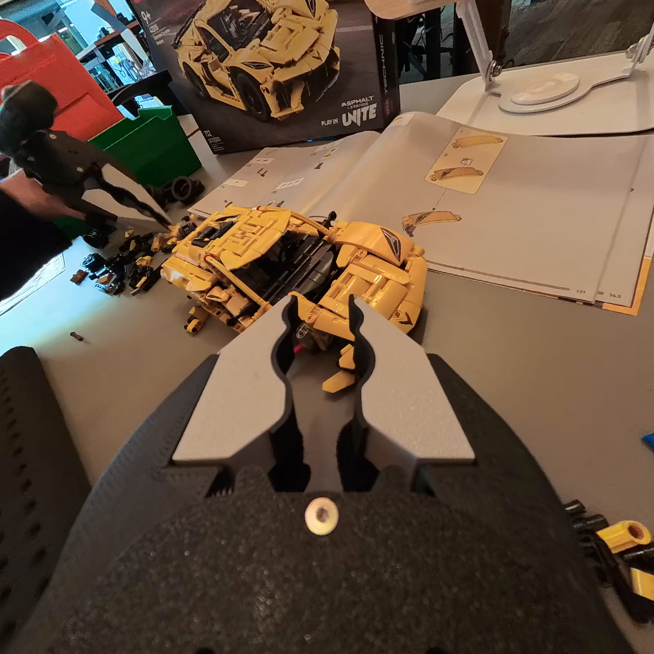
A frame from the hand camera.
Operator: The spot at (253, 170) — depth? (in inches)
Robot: 18.1 inches
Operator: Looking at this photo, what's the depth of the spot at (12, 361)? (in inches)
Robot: 12.6 inches
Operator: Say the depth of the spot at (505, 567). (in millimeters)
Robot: 43 millimeters
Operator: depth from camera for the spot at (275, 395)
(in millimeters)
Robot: 79 millimeters
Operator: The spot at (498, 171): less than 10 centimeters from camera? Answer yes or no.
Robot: no
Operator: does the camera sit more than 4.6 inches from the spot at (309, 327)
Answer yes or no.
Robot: yes
